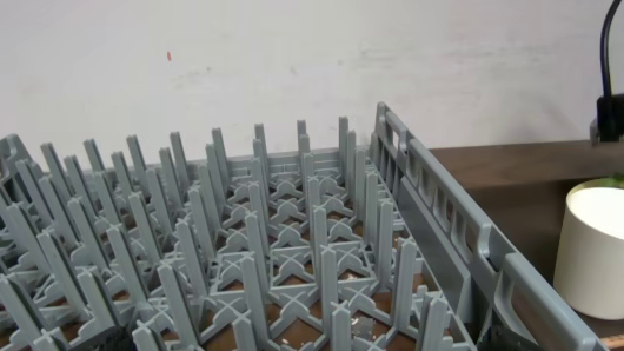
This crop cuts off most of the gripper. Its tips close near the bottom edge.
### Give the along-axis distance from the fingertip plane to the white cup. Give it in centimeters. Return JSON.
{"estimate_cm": 15.5}

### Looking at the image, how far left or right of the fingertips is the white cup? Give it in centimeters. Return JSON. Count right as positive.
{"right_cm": 22.0}

